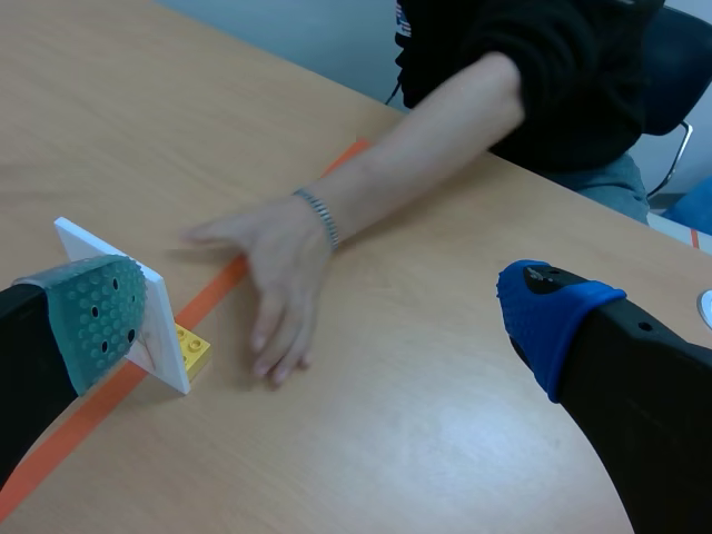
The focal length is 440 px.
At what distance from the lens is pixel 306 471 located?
0.315 m

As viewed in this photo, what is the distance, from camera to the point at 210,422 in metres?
0.324

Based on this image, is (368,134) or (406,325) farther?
(368,134)

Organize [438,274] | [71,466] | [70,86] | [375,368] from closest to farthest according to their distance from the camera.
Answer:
1. [71,466]
2. [375,368]
3. [438,274]
4. [70,86]

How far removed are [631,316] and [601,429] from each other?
2.3 centimetres

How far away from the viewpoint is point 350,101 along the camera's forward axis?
61.8 centimetres

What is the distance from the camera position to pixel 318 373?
1.188ft

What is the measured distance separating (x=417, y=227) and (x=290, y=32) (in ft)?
2.585

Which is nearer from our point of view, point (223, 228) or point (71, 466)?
point (71, 466)

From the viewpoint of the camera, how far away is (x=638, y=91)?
0.661 m

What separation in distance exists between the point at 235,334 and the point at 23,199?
26.0cm

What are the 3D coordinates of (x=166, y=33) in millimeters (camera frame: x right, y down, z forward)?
(-297, -349, 650)

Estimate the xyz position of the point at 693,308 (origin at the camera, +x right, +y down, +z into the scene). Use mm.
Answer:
(371, 49, 483)

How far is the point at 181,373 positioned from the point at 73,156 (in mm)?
310

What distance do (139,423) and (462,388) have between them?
25.6 centimetres

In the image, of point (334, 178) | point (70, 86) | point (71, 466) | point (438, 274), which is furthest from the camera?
point (70, 86)

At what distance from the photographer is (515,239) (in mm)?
503

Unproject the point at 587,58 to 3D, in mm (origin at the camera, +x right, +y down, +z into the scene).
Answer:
(249, -229, 476)

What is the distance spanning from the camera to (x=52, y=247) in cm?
39.3

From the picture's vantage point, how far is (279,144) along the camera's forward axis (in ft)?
1.752

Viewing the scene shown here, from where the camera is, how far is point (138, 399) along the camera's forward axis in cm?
32.5

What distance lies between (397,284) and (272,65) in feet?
1.365

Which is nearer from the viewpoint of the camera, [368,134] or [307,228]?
[307,228]
